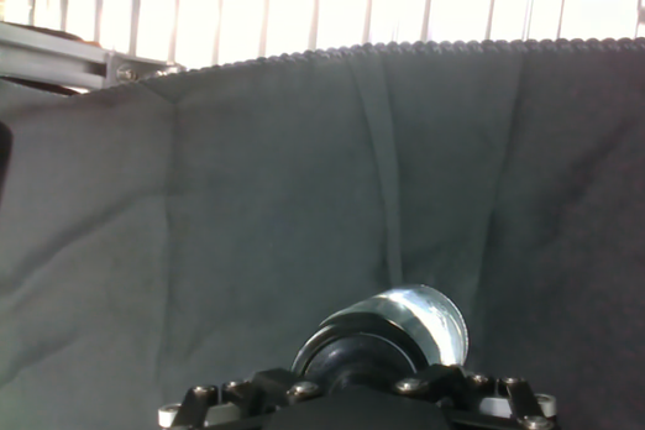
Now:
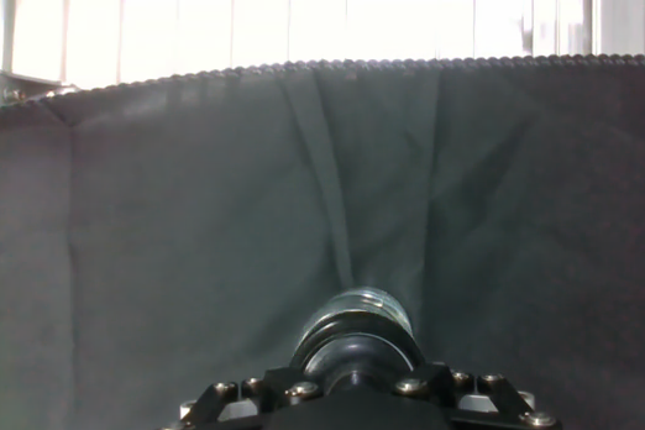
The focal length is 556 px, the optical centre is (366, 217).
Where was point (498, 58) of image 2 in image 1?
[600, 40]
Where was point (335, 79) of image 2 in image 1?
[403, 63]
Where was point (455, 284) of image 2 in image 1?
[513, 305]
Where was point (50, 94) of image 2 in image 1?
[158, 73]
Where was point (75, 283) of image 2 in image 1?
[171, 245]
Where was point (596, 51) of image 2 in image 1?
out of view
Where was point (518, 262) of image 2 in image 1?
[593, 291]
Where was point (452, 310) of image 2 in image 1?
[507, 333]
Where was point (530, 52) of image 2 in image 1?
out of view
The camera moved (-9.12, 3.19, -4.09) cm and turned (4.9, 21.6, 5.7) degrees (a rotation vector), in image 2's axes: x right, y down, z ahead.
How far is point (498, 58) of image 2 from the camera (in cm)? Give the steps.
Match in image 1: (600, 40)
Lens distortion: small
Corrected for the turn = (600, 40) rotated by (-4.9, -21.6, -5.7) degrees = (361, 92)
Parallax in x = 361 − 498 = -137 px
Pixels from centre = 361 − 366 = -5 px
Depth = (focal length × move right − pixels from centre × move ahead) / parallax = (556 × (-9.12) − (-5) × (-4.09)) / (-137) = (-5070.72 − 20.45) / (-137) = -5091.17 / (-137) = 37.2 cm
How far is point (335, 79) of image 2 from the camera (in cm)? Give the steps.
Match in image 1: (403, 63)
Lens distortion: small
Corrected for the turn = (403, 63) rotated by (-4.9, -21.6, -5.7) degrees = (175, 115)
Parallax in x = 175 − 335 = -160 px
Pixels from centre = 175 − 366 = -191 px
Depth = (focal length × move right − pixels from centre × move ahead) / parallax = (556 × (-9.12) − (-191) × (-4.09)) / (-160) = (-5070.72 − 781.19) / (-160) = -5851.91 / (-160) = 36.6 cm
